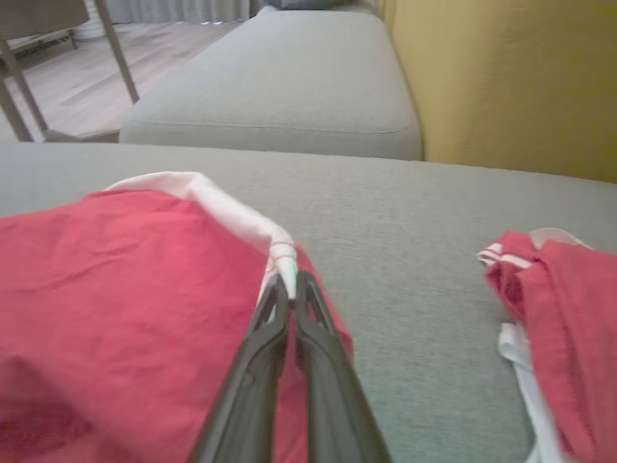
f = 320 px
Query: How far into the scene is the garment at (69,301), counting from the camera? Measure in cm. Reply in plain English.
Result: By my estimate, the garment at (69,301) is 12.8 centimeters from the camera.
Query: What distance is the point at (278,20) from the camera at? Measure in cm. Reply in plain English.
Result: The distance from the camera to the point at (278,20) is 115.6 centimeters.
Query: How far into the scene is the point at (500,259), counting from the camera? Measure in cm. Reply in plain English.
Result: The estimated depth of the point at (500,259) from the camera is 23.1 centimeters.
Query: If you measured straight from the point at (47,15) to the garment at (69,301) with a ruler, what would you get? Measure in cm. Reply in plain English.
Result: The distance from the point at (47,15) to the garment at (69,301) is 112.3 centimeters.
